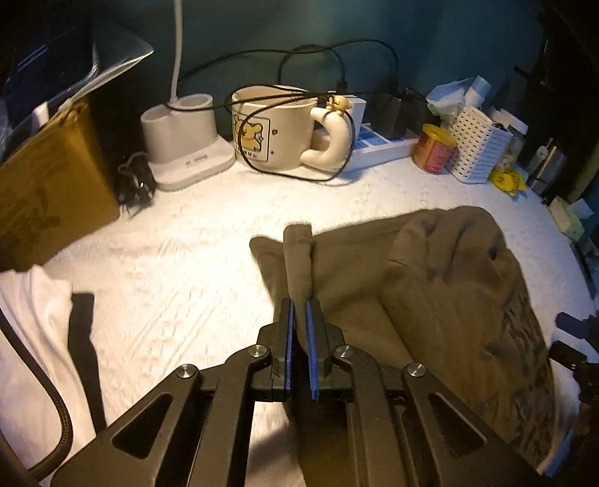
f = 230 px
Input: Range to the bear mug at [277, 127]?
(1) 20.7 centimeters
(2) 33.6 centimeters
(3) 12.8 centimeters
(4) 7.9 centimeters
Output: 1
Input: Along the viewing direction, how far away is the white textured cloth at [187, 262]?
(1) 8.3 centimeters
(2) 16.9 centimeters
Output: 2
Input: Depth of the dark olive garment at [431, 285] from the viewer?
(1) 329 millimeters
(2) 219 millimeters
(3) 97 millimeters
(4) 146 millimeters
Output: 4
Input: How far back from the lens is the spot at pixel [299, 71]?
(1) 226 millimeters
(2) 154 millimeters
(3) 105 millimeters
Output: 1
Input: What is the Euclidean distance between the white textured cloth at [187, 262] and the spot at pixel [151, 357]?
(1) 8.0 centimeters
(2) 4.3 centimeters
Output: 1
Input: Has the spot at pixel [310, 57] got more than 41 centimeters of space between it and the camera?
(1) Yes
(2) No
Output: 2
